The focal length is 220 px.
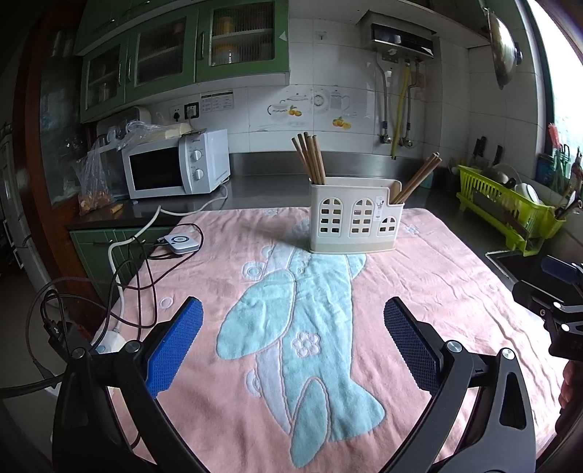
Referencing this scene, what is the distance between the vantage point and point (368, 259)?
0.435 meters

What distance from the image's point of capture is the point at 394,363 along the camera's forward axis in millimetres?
231

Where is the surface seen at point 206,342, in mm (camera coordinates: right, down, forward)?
(-118, 145, 263)

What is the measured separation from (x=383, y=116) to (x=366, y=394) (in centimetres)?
122.9

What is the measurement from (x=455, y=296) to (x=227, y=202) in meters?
0.726

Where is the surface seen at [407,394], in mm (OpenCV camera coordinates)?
(133, 187, 188)

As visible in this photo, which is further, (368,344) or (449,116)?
(449,116)

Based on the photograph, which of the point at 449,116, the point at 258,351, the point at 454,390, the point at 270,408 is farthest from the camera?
the point at 449,116

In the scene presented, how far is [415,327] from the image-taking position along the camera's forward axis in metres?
0.078

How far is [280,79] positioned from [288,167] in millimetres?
473

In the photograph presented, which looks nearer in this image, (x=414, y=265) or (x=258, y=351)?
(x=258, y=351)

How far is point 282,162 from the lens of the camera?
1.128 meters

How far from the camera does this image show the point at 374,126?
1.054 meters

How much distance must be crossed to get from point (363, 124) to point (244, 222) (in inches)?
34.45

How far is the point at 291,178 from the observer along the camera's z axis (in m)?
1.059

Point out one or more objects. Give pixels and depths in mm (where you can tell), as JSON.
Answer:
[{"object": "cables", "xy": [146, 266]}, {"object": "cream utensil holder", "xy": [355, 226], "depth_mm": 430}, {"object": "pink towel", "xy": [419, 277], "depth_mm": 378}]

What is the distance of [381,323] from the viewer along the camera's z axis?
29.3 centimetres

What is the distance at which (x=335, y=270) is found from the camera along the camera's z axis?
406 mm
